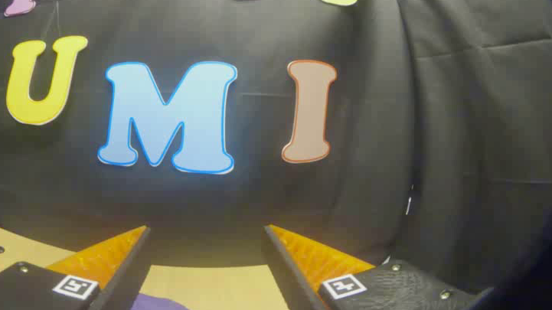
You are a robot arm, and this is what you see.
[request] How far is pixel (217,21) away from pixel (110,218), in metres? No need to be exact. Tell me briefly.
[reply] About 0.71 metres.
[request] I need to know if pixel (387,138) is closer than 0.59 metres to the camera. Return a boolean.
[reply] false
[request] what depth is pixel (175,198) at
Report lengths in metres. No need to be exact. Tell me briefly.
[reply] Approximately 0.57 metres.
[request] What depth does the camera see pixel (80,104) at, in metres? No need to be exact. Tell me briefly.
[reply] Depth: 0.47 metres.
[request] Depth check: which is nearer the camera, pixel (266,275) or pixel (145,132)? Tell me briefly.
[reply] Pixel (145,132), by the look of it.
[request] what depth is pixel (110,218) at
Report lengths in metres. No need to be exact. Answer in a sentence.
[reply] That's 0.53 metres.
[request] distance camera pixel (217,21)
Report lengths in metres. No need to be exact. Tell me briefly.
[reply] Roughly 0.59 metres from the viewpoint.
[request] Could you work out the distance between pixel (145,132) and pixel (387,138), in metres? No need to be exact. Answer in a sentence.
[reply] It comes to 0.71 metres.
